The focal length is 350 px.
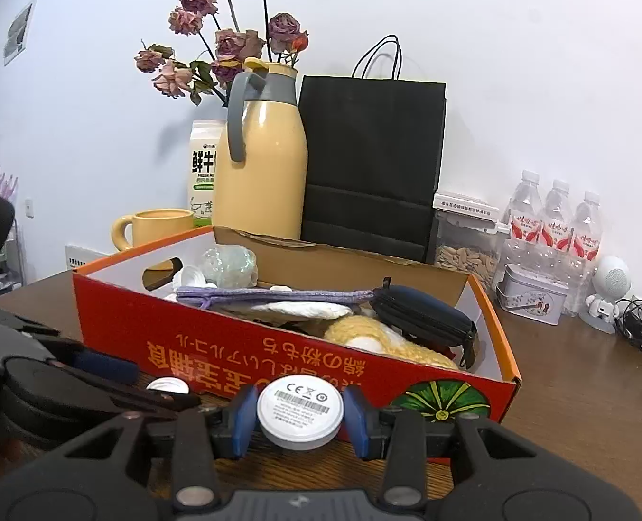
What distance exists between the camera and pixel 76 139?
96.8cm

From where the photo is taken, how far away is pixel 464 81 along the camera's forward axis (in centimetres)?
55.6

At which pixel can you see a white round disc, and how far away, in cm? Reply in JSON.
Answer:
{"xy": [300, 410], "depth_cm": 13.3}

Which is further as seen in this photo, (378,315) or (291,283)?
(291,283)

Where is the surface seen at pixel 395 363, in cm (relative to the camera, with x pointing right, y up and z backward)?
(3.9, -5.2, -17.4)

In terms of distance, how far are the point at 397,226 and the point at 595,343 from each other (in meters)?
0.374

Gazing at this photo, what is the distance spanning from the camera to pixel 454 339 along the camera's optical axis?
0.719 feet

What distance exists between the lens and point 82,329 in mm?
246

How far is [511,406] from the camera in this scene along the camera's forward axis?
9.97 inches

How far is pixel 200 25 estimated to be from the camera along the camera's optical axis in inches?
21.78

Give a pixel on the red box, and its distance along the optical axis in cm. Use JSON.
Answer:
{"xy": [253, 346], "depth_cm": 19.5}

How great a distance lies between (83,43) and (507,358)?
4.803 ft

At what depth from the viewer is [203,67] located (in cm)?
59.5

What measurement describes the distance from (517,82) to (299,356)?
63.4cm

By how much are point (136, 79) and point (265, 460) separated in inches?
41.27

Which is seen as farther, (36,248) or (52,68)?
(36,248)

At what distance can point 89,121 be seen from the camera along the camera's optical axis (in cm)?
92.8

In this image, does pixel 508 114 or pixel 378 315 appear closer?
pixel 378 315

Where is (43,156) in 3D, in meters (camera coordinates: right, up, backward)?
(-1.113, 0.478, -1.071)
